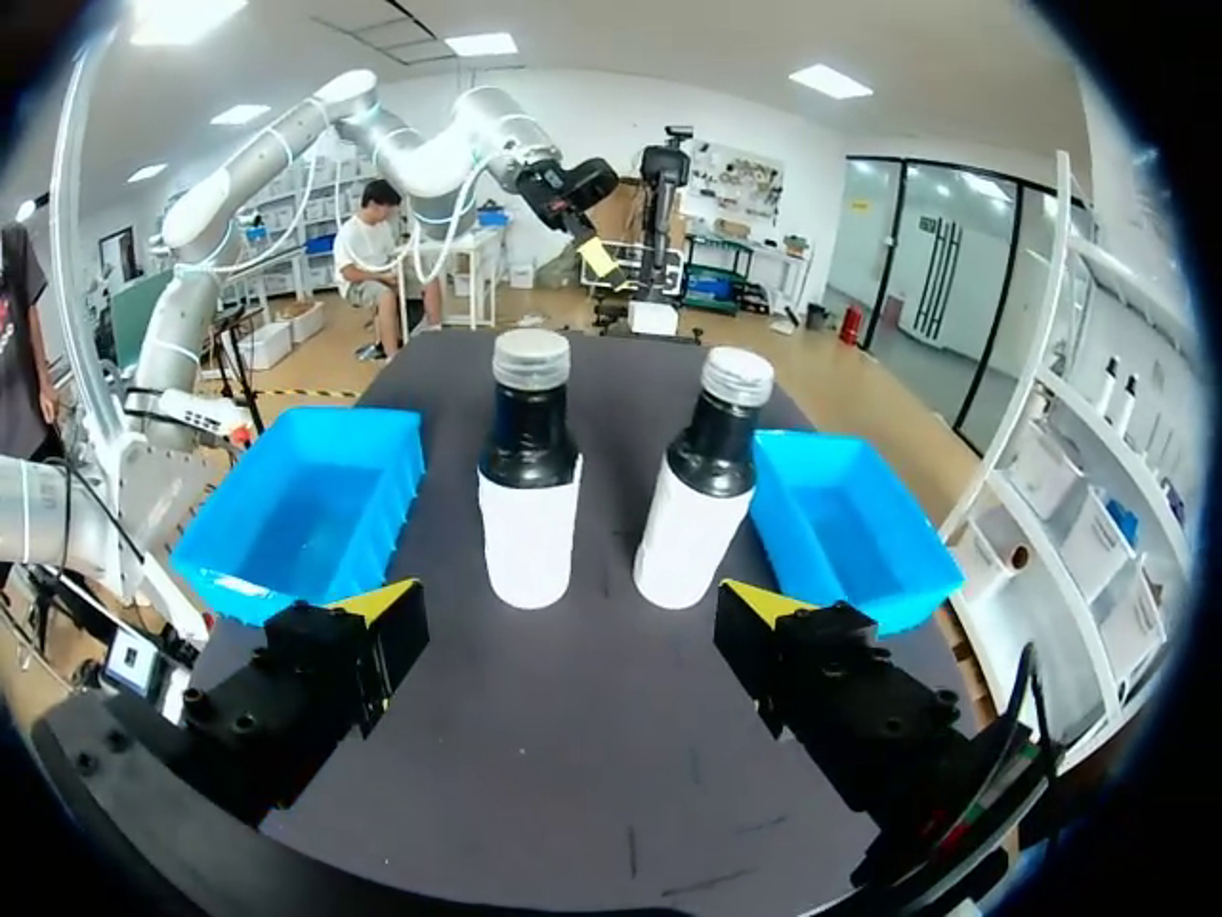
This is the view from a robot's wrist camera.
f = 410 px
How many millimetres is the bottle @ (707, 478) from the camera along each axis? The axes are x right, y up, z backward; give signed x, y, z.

70, -18, -231

